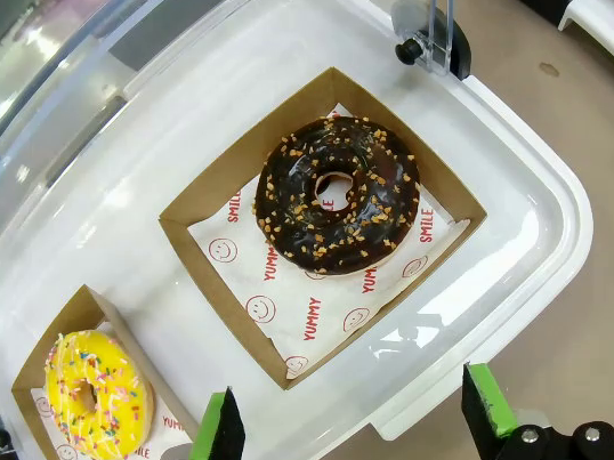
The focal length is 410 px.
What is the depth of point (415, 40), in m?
0.209
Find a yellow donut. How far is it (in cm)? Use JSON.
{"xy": [99, 396], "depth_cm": 22.4}
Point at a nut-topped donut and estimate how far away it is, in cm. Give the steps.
Position in the image: (346, 240)
Edge pixels: (292, 262), (382, 127)
Span in the image = sqrt((382 - 292)^2 + (262 - 127)^2) = 162 px
Actual span: about 8.9 cm
Distance from the camera = focal length * actual span / span in the image = 410 * 8.9 / 162 = 22.5 cm
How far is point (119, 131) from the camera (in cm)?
28.3
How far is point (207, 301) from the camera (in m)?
0.256
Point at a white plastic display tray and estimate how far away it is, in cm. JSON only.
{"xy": [91, 232], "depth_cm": 28.1}
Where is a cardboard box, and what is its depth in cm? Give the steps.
Position in the image: (239, 163)
Edge pixels: (215, 308), (418, 137)
Span in the image = sqrt((418 - 215)^2 + (308 - 137)^2) = 265 px
Actual span: about 15.3 cm
Distance from the camera = focal length * actual span / span in the image = 410 * 15.3 / 265 = 23.7 cm
